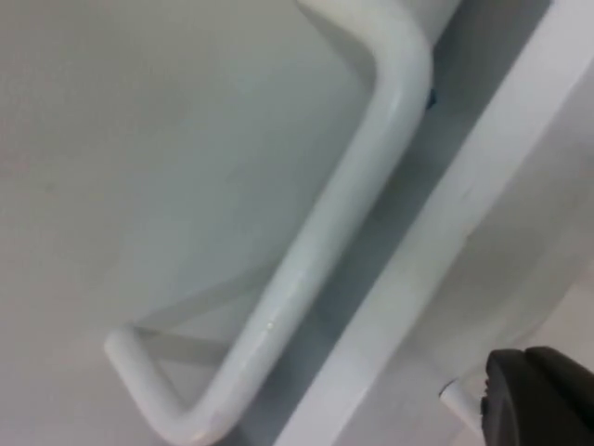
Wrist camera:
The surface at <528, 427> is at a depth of 8.6cm.
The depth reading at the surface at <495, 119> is 9.4cm.
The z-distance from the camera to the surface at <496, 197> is 9.3cm.
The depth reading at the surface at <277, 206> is 10.8cm.
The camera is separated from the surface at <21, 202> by 7.9cm.
